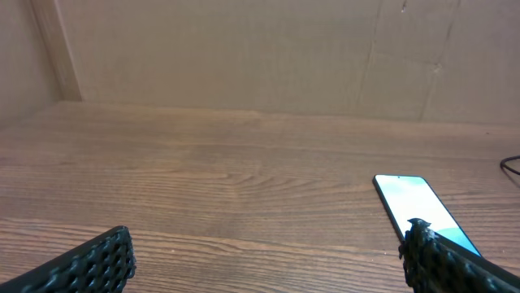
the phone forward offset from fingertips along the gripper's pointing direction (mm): 218
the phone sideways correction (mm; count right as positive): 204
